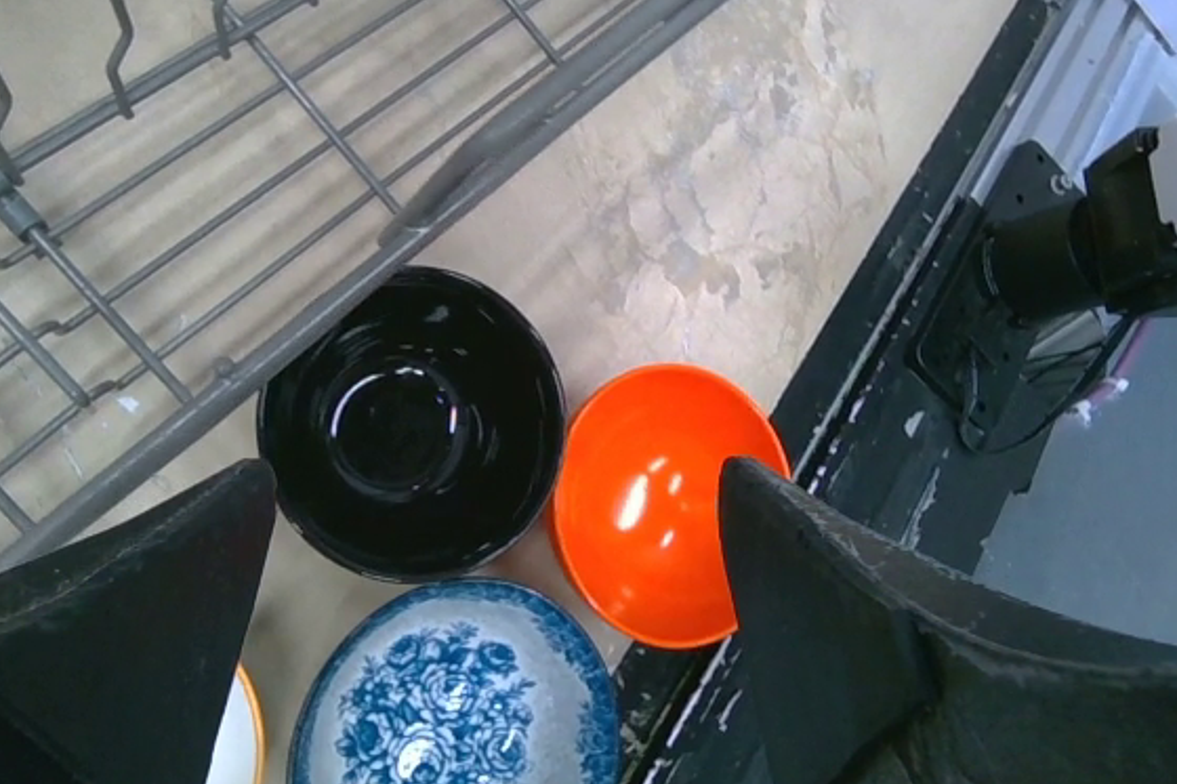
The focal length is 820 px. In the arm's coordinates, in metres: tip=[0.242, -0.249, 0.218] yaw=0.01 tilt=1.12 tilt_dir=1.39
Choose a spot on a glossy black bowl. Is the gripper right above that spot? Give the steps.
Glossy black bowl: at (410, 436)
Spot straight below the gripper: (348, 511)
Offset right in the image: about 0.026 m
Offset up in the image: about 0.032 m
Image right, in the arm's axes = (cos(yaw), sin(yaw)) = (cos(0.01), sin(0.01)) = (1.000, 0.010)
Image up, in the arm's axes = (-sin(yaw), cos(yaw)) = (-0.010, 1.000)
Move = offset right * image right + offset up * image up = 0.026 * (1.000, 0.010) + 0.032 * (-0.010, 1.000) = (0.026, 0.032) m
Target = tip + move = (0.242, -0.249) + (0.026, 0.032) = (0.268, -0.217) m
Length of the move = sqrt(0.026^2 + 0.032^2) = 0.041 m
Lined up (within 0.02 m)? 0.041 >= 0.02, so no
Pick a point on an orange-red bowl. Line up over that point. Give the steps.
Orange-red bowl: at (652, 436)
Spot straight below the gripper: (348, 511)
Offset right in the image: about 0.128 m
Offset up in the image: about 0.035 m
Image right, in the arm's axes = (cos(yaw), sin(yaw)) = (cos(0.01), sin(0.01)) = (1.000, 0.010)
Image up, in the arm's axes = (-sin(yaw), cos(yaw)) = (-0.010, 1.000)
Move = offset right * image right + offset up * image up = 0.128 * (1.000, 0.010) + 0.035 * (-0.010, 1.000) = (0.128, 0.036) m
Target = tip + move = (0.242, -0.249) + (0.128, 0.036) = (0.370, -0.213) m
Length of the move = sqrt(0.128^2 + 0.036^2) = 0.133 m
Lined up before moving (within 0.02 m)? 0.133 >= 0.02, so no
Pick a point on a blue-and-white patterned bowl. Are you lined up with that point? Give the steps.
Blue-and-white patterned bowl: at (461, 715)
Spot straight below the gripper: (348, 511)
Offset right in the image: about 0.053 m
Offset up in the image: about -0.078 m
Image right, in the arm's axes = (cos(yaw), sin(yaw)) = (cos(0.01), sin(0.01)) = (1.000, 0.010)
Image up, in the arm's axes = (-sin(yaw), cos(yaw)) = (-0.010, 1.000)
Move = offset right * image right + offset up * image up = 0.053 * (1.000, 0.010) + (-0.078) * (-0.010, 1.000) = (0.054, -0.077) m
Target = tip + move = (0.242, -0.249) + (0.054, -0.077) = (0.296, -0.326) m
Length of the move = sqrt(0.054^2 + (-0.077)^2) = 0.094 m
Lined up (within 0.02 m)? 0.094 >= 0.02, so no
